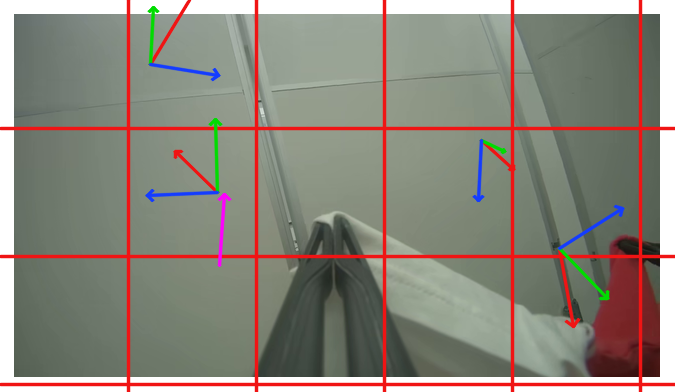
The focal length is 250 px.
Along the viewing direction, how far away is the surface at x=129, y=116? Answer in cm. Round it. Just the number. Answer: 59
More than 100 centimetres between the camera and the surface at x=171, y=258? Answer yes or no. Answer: No.
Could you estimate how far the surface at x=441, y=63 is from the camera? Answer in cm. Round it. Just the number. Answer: 91
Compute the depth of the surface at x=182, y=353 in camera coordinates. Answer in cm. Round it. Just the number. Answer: 56
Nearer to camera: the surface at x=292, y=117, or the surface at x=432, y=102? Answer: surface at x=292, y=117
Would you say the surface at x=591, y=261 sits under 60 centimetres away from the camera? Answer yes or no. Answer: No.
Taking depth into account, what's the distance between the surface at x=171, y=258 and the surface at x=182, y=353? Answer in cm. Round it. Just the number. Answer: 22
